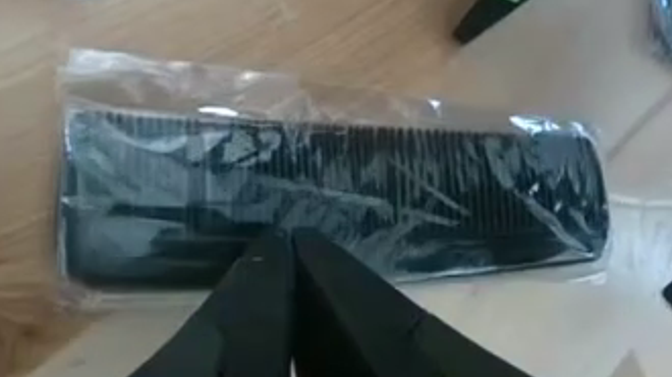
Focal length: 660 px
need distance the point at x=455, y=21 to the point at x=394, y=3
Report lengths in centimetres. around 1.7 centimetres
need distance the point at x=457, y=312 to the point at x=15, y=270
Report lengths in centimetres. around 9.0 centimetres
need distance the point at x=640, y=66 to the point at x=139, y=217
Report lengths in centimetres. around 14.1 centimetres
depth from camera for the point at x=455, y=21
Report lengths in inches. around 5.7 inches
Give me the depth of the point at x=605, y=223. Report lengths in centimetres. around 16.6 centimetres
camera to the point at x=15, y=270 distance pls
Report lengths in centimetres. around 9.3 centimetres
